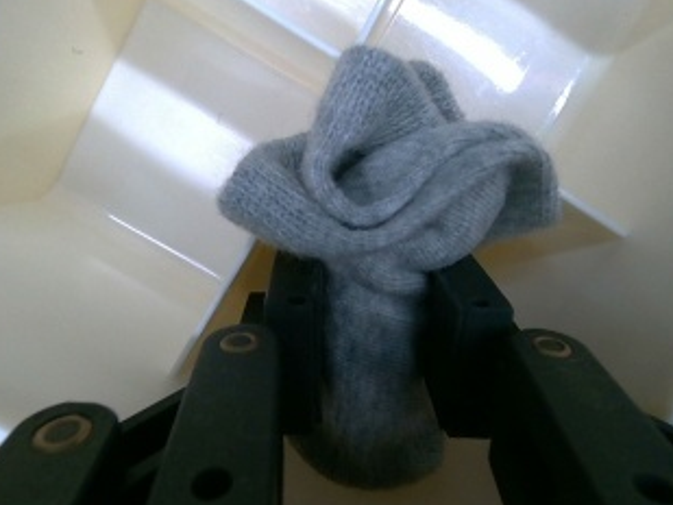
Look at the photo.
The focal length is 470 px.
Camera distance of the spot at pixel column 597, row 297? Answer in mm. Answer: The depth is 80 mm.
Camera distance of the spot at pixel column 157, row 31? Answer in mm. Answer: The depth is 121 mm.
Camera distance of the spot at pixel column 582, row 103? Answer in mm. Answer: The depth is 125 mm.
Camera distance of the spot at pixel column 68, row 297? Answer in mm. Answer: The depth is 92 mm.
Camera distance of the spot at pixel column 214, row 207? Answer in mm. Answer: The depth is 129 mm.
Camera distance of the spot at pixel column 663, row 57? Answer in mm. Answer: The depth is 103 mm.
